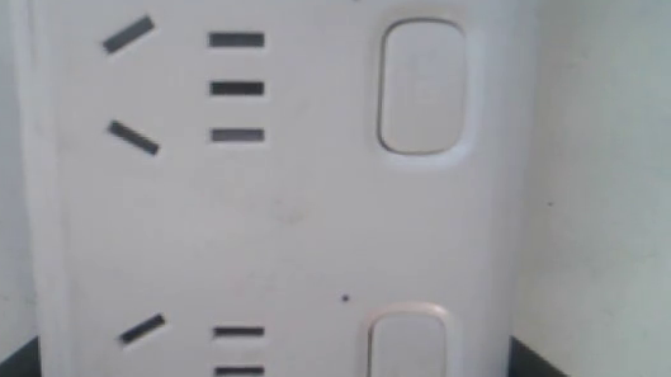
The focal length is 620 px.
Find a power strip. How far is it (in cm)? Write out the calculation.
Location: (278, 240)
Edge pixels: (31, 228), (520, 228)
Apparent span = 520 - 31 = 489 px
Actual span ≈ 5.7 cm
Distance = focal length * actual span / apparent span = 620 * 5.7 / 489 = 7.2 cm
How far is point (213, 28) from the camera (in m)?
0.067
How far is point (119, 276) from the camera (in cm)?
7.3
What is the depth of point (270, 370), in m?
0.078
